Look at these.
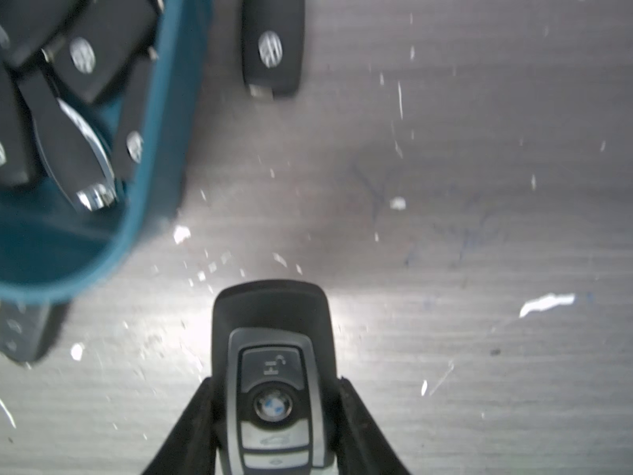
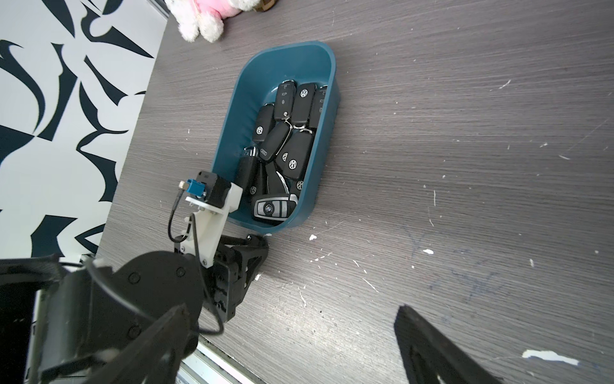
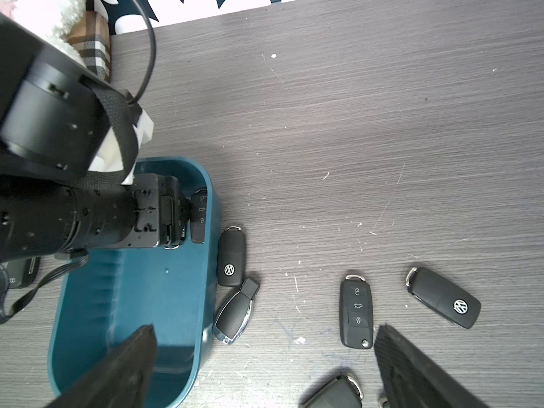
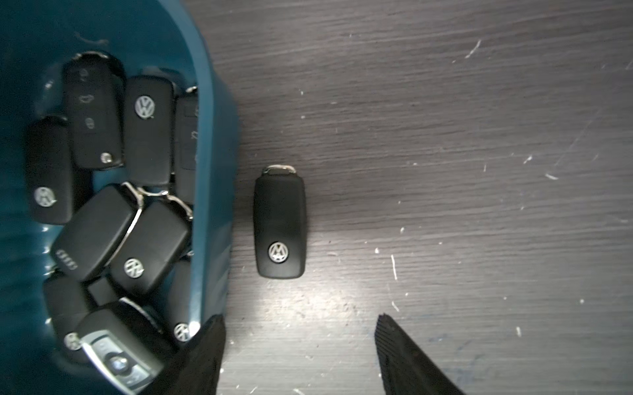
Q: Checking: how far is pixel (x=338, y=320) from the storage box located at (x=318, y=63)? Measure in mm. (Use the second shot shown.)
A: 323 mm
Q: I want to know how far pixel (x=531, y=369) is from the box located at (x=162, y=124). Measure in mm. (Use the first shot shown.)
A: 249 mm
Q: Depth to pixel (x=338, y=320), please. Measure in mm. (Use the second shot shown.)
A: 269 mm
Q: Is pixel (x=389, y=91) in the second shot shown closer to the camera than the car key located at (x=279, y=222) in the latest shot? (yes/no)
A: No
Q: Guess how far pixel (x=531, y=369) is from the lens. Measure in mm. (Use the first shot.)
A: 188 mm
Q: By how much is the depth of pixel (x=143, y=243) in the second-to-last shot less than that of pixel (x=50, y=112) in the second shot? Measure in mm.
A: 300 mm
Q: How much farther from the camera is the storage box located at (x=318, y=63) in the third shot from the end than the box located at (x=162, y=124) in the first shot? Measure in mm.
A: 205 mm
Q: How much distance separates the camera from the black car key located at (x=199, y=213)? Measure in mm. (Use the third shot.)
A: 296 mm
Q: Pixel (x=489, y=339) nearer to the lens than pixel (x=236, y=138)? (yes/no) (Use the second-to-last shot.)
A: Yes
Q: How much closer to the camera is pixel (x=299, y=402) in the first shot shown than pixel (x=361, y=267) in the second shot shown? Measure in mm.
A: 193 mm
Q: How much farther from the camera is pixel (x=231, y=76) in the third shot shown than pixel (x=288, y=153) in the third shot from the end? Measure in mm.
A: 59 mm
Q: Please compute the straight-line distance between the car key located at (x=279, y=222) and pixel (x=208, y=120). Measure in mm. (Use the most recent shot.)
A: 72 mm
